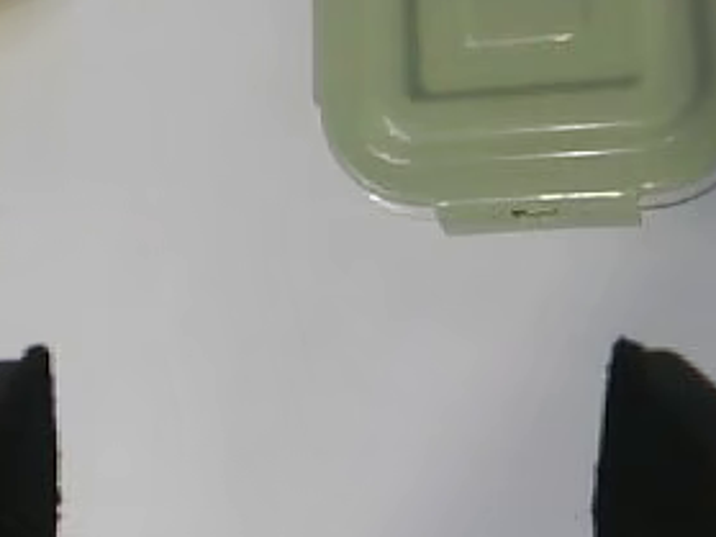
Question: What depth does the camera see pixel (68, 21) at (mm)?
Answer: 385 mm.

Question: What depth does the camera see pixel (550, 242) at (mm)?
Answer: 339 mm.

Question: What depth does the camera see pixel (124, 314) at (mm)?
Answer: 368 mm.

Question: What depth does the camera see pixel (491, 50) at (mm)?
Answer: 290 mm.

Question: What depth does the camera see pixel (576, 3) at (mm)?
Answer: 286 mm.

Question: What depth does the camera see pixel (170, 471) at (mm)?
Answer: 359 mm.

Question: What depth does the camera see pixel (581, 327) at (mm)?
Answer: 334 mm.

